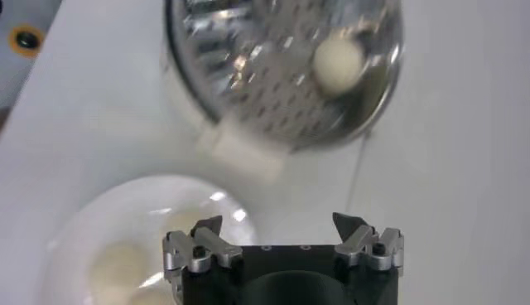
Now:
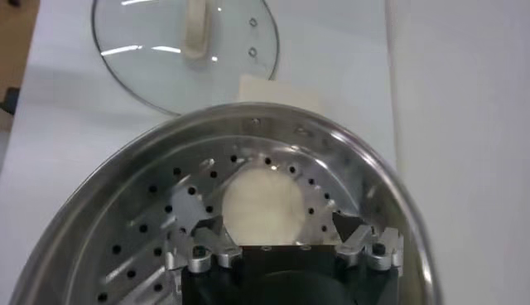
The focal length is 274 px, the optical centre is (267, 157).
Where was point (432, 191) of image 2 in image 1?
[401, 96]
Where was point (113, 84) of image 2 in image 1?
out of view
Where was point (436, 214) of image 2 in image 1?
[398, 114]
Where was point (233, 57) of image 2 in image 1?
out of view
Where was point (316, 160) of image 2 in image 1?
out of view
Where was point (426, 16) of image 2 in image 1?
out of view
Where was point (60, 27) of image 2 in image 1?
out of view
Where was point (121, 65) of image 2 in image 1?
out of view
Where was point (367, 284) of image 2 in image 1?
on the gripper
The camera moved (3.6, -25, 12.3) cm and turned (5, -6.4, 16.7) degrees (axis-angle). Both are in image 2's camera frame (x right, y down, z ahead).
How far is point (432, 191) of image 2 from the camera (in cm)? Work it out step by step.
In image 1: (401, 96)
Lens distortion: small
With the camera's turn undone = (401, 96) rotated by (-5, 6.4, -16.7) degrees = (416, 76)
Shift in y = 76 - 191 = -115 px
Pixels from centre = 76 - 157 = -81 px
Depth = (focal length * move down - pixels from centre * move ahead) / shift = (274 * (-25) - (-81) * 12.3) / (-115) = (-6850 - (-996.3)) / (-115) = -5853.7 / (-115) = 50.9 cm
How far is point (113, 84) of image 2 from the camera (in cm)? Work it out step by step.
In image 1: out of view, so can't triangulate
Depth: about 38.6 cm
